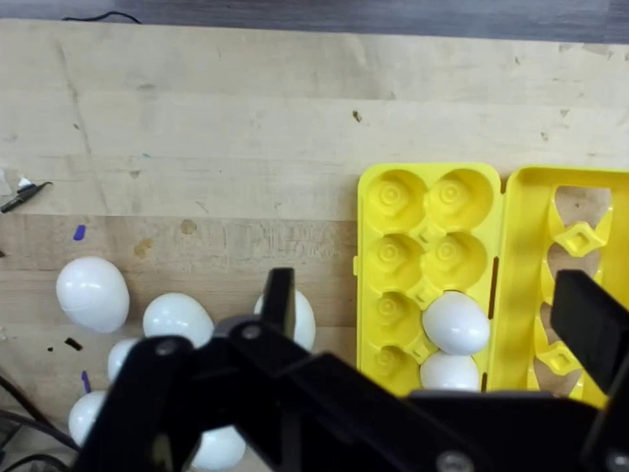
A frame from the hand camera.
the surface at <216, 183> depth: 37 cm
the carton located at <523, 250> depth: 38 cm
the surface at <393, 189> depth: 37 cm
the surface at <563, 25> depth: 123 cm
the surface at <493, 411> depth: 9 cm
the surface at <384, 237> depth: 37 cm
